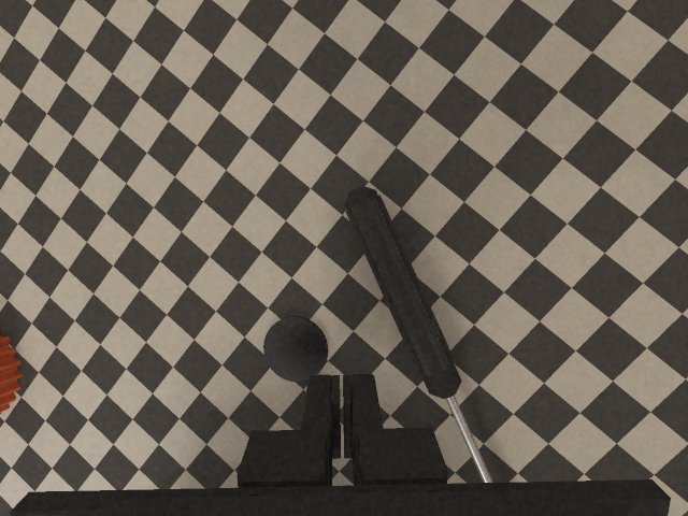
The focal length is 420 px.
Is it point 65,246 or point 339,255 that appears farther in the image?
point 65,246

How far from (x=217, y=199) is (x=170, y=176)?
2.2cm

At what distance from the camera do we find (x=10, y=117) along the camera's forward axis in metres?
0.173

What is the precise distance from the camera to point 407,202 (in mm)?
147

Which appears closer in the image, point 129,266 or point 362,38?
point 362,38

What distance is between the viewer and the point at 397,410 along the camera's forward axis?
153 millimetres

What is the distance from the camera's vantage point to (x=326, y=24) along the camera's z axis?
0.147m

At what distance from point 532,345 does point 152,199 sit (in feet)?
0.498

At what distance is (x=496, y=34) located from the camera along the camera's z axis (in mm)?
138

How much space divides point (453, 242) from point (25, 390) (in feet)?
0.631

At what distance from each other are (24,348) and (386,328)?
15.8 cm

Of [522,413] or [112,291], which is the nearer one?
[522,413]

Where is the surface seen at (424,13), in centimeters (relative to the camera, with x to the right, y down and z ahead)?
(2.7, -8.3, 14.1)

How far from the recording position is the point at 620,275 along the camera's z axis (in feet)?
0.446

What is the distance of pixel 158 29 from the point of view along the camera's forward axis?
159 mm

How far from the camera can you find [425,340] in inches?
5.38

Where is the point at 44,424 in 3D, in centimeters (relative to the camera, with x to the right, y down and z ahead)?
(-13.1, 7.2, 18.2)

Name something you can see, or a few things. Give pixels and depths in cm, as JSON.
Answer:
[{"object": "coin", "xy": [296, 348], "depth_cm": 15.6}, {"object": "screwdriver", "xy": [409, 305], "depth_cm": 13.7}]
